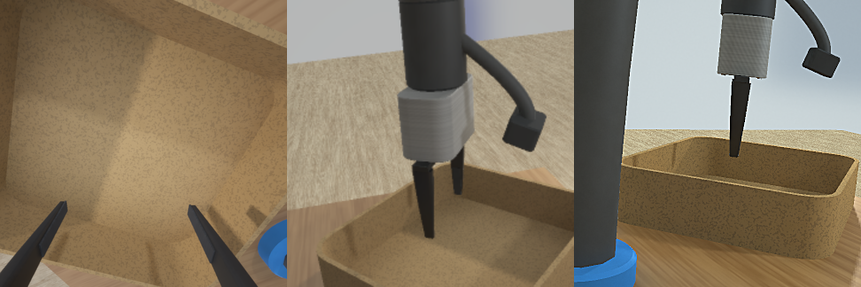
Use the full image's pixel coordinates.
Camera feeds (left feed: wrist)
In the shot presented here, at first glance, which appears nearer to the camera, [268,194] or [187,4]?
[187,4]

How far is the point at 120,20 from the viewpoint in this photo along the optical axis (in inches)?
4.95

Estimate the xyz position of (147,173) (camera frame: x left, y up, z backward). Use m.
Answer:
(-0.003, -0.034, -0.175)

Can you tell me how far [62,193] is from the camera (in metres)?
0.174

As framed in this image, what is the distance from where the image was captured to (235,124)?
166 mm

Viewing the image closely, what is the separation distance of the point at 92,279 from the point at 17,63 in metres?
0.300

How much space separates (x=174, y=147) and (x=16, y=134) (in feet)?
0.535

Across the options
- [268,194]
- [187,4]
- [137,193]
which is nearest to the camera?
[187,4]

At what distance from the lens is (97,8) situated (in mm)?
117

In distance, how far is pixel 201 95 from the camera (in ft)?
0.501

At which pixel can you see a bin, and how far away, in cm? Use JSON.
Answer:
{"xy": [124, 129], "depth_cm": 15.6}

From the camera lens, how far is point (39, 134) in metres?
0.149

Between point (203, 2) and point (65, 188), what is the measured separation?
19.4 centimetres

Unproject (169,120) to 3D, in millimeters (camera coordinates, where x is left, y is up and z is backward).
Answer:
(-24, 22, -158)

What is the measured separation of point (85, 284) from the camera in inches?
9.20

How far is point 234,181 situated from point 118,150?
0.127 metres

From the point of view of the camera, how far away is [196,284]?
16.8cm

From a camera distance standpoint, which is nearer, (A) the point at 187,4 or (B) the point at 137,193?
(A) the point at 187,4
